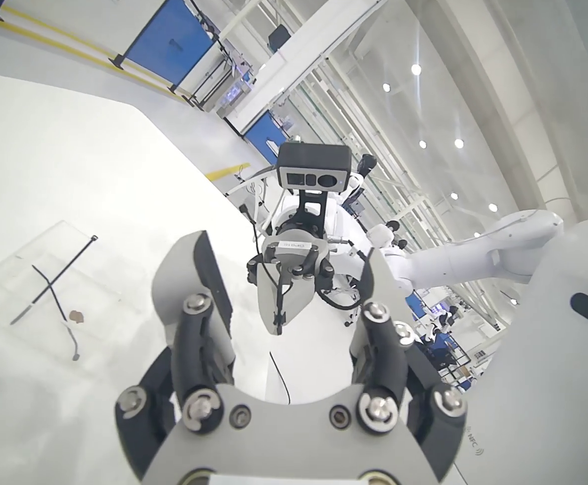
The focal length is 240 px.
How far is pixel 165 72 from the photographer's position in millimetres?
3232

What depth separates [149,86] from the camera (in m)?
3.060

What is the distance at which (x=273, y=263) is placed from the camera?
0.194 metres

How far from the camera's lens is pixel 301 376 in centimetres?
155.7

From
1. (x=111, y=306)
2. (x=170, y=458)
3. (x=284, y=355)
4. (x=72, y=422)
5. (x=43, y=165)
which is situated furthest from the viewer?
(x=284, y=355)

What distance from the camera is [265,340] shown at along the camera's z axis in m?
0.404

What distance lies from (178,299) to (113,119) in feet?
1.982

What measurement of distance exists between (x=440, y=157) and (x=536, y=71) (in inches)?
85.09

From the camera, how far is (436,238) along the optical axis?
5368 mm

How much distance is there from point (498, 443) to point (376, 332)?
0.369 meters

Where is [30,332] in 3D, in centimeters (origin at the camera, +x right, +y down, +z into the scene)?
(-20.4, 6.9, 16.5)

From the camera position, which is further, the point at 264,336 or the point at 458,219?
the point at 458,219

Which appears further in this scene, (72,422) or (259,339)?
(259,339)

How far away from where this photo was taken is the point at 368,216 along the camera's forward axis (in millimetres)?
5566

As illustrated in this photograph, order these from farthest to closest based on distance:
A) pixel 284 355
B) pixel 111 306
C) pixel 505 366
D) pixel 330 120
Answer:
pixel 330 120, pixel 284 355, pixel 505 366, pixel 111 306

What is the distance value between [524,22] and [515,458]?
13.627ft

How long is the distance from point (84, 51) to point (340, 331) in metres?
3.735

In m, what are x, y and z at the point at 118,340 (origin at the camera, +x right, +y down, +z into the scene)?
(-0.169, 0.094, 0.217)

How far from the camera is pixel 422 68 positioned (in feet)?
12.730

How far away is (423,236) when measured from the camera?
5.455 meters

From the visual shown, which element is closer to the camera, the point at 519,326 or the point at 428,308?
the point at 519,326

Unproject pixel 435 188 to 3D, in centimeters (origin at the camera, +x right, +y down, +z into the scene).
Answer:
(308.4, -116.8, 519.1)

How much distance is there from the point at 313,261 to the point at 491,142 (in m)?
5.426
